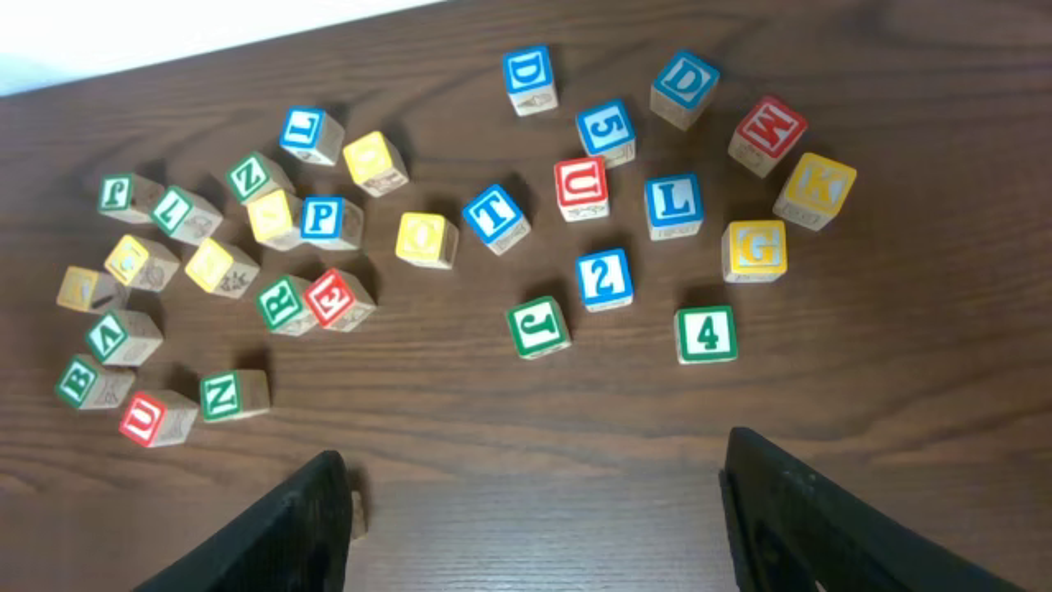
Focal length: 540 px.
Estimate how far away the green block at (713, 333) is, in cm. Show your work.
Real size ~ 3.2 cm
Edge pixels: (677, 337), (736, 332)
Size in pixels = sqrt((736 - 677)**2 + (337 - 332)**2) = 59 px
Depth = focal length * real size / size in pixels = 540 * 3.2 / 59 = 29.3 cm
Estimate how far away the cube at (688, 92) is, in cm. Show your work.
Real size ~ 3.5 cm
Edge pixels: (661, 74), (707, 105)
Size in pixels = sqrt((707 - 661)**2 + (105 - 74)**2) = 55 px
Depth = focal length * real size / size in pixels = 540 * 3.5 / 55 = 34.4 cm
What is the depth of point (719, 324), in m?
0.300
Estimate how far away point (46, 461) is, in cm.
41.1
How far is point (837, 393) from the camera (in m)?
0.309
